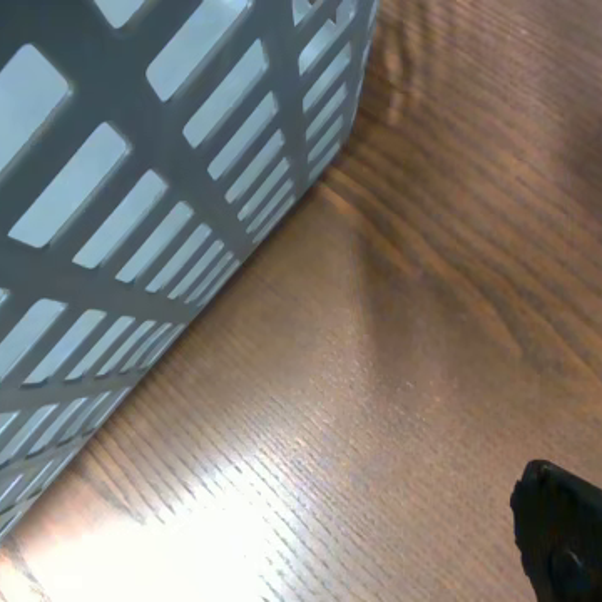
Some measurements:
the grey basket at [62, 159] lateral offset from jaws: 2.8 centimetres left.
the grey basket vertical alignment error from the gripper axis, hand camera: 5.4 centimetres up.
forward gap from fingertips along the gripper's pointing direction to the grey basket: 1.7 centimetres.
